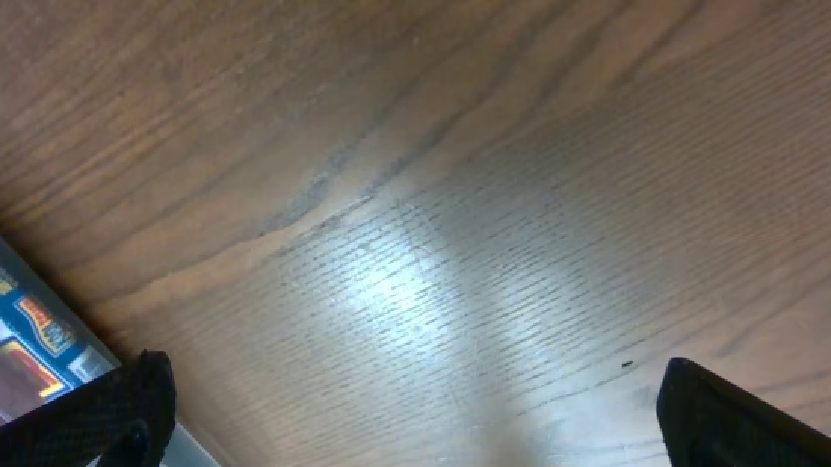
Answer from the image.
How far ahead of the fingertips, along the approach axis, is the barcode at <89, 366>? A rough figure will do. 13 centimetres
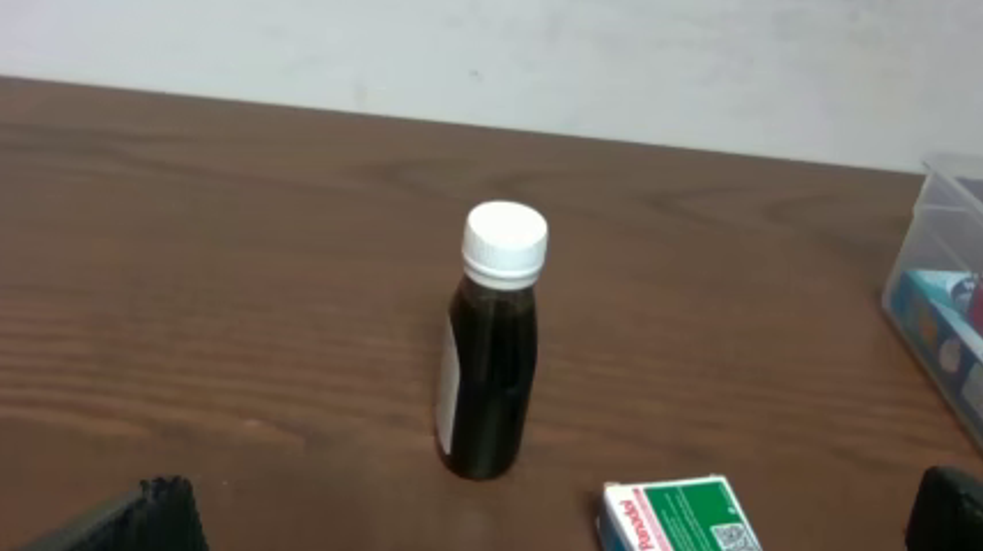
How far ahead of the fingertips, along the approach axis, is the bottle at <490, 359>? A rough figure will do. 16 centimetres
